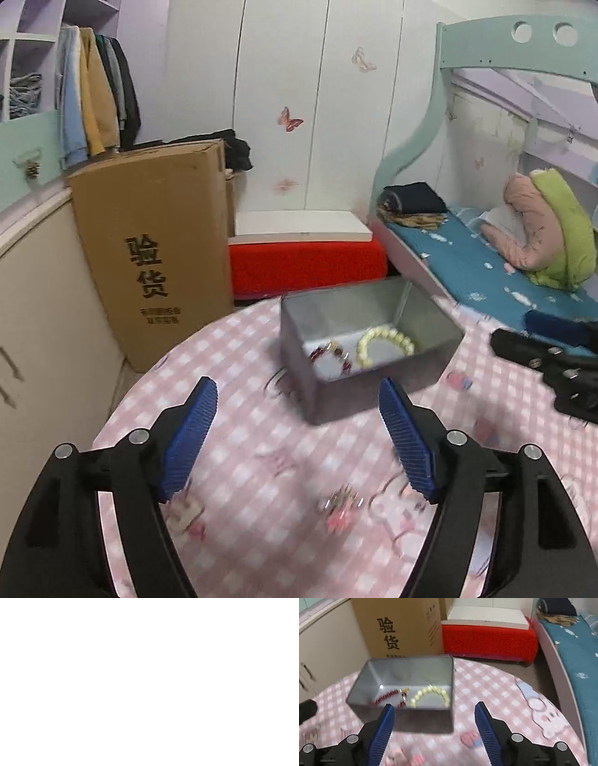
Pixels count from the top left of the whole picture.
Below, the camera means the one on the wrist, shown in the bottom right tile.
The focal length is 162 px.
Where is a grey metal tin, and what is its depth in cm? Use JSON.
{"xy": [410, 719], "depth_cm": 19.3}
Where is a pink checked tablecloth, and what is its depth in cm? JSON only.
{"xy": [488, 682], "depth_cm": 27.6}
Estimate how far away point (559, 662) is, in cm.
71.5
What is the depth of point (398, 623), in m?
0.857
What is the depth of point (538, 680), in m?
1.113
